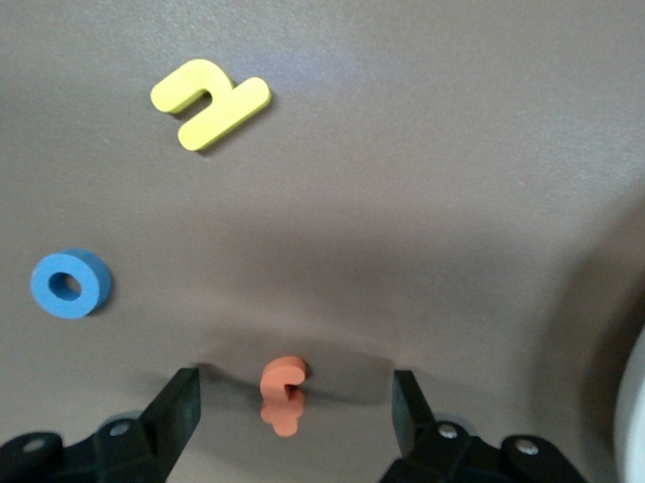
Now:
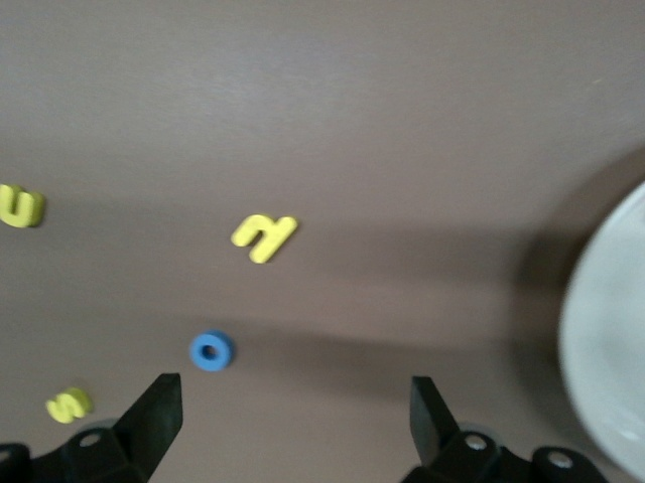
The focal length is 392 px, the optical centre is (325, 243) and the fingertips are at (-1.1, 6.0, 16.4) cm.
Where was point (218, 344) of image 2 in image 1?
[84, 275]
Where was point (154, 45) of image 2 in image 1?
out of view
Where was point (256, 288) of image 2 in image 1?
[173, 193]
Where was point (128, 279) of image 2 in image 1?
out of view
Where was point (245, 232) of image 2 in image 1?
[179, 88]
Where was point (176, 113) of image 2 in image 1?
out of view
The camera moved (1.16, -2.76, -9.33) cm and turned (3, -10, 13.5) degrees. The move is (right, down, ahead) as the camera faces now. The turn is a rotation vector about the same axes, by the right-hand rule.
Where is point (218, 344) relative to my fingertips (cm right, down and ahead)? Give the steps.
Match in image 1: (84, 275)
Lens distortion: small
With the camera's turn undone = (84, 275) rotated by (-3, 10, -13.5) degrees = (183, 336)
Shift in x = 183 - 218 = -35 px
Pixels from centre = 183 - 325 = -142 px
Depth = (focal length * move right - pixels from centre * move ahead) / shift = (392 * 1.16 - (-142) * (-9.33)) / (-35) = (454.72 - 1324.86) / (-35) = -870.14 / (-35) = 24.9 cm
Right of the camera = (x - centre x) * depth / focal length = (218 - 325) * 24.9 / 392 = -6.8 cm
Down from the camera = (y - centre y) * depth / focal length = (344 - 243) * 24.9 / 392 = 6.4 cm
Offset = (right, down, depth) - fingertips = (-6.8, 6.4, 24.9) - (-1.1, 6.0, 16.4) = (-5.7, 0.4, 8.5) cm
Is that point where the fingertips would close? no
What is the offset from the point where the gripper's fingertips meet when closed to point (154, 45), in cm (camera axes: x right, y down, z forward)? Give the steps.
Match in image 1: out of view, so can't triangulate
Depth by eye ~ 21.9 cm
Right of the camera ~ -9.7 cm
Down from the camera ~ -11.2 cm
Offset = (right, down, depth) - fingertips = (-9.7, -11.2, 21.9) - (-1.1, 6.0, 16.4) = (-8.6, -17.2, 5.5) cm
Is that point where the fingertips would close? no
